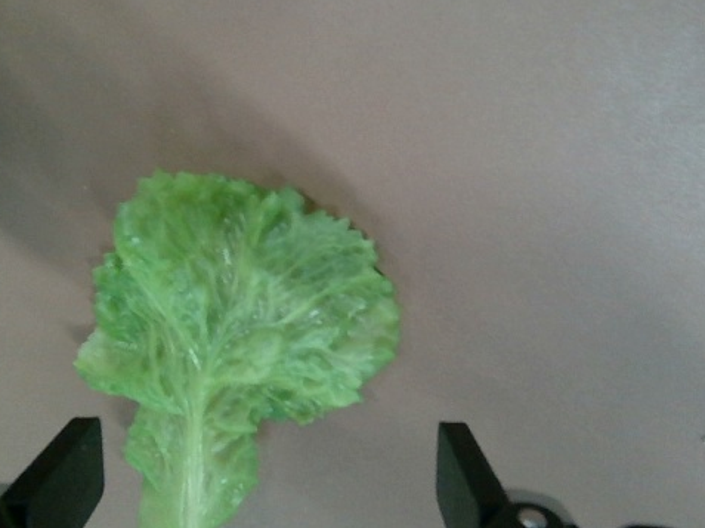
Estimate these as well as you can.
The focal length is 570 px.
With the gripper as reference, the lettuce located at x=247, y=308 sits to the left.
In my own camera frame, to point at the lettuce located at x=247, y=308 I have to go up.
The lettuce located at x=247, y=308 lies ahead of the gripper tips, along the gripper axis, by 44 mm.
